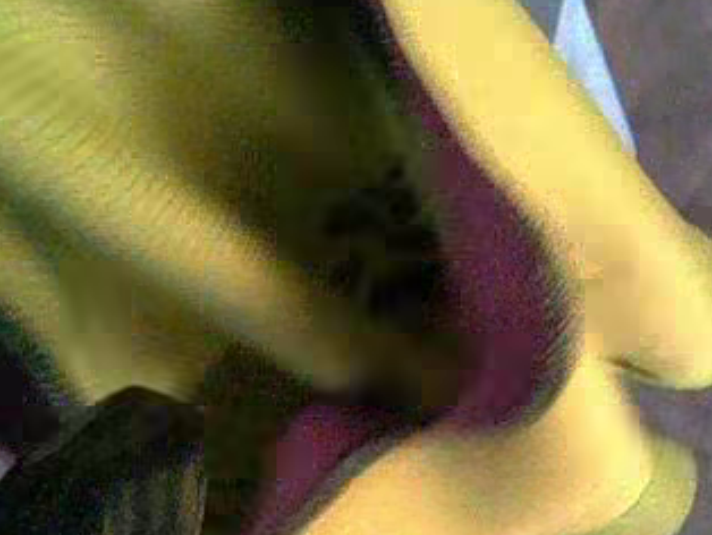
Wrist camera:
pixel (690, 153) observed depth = 818 mm.
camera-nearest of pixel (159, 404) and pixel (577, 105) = Pixel (159, 404).
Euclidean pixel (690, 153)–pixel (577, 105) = 746 mm.
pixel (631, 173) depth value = 135 mm.
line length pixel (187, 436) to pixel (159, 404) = 5 mm.
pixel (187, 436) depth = 93 mm.
